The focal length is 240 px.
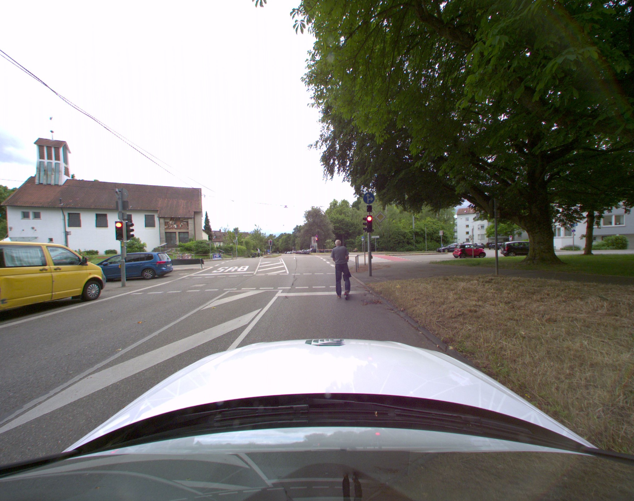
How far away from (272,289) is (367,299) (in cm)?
377

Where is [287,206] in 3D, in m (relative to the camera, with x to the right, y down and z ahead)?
(-4.08, -5.01, 28.24)

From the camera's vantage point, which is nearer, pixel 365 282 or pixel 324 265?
pixel 365 282

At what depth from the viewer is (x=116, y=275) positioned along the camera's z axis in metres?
13.4

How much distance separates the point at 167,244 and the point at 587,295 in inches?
1952

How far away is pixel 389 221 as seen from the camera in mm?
42529

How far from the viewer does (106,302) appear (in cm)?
759

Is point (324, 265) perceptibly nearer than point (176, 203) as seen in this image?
Yes

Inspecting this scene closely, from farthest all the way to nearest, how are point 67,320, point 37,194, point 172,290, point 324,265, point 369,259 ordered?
point 37,194
point 369,259
point 324,265
point 172,290
point 67,320

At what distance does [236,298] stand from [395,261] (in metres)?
18.7

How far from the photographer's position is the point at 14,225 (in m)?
34.8

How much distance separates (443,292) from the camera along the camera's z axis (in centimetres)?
608

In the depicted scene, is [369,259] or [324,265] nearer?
[324,265]

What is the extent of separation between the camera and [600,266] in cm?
997

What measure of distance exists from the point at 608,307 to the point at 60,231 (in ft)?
185

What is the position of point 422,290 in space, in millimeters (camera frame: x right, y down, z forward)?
(2784, 1114, 6539)

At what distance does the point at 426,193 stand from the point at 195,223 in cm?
4275

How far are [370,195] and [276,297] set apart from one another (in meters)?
7.35

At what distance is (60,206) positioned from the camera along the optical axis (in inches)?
1437

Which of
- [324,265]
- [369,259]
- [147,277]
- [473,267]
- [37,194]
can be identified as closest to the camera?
[473,267]

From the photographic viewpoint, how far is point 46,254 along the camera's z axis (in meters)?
6.66

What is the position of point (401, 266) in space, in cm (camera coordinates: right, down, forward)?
(571, 119, 1694)

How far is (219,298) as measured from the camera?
749 cm
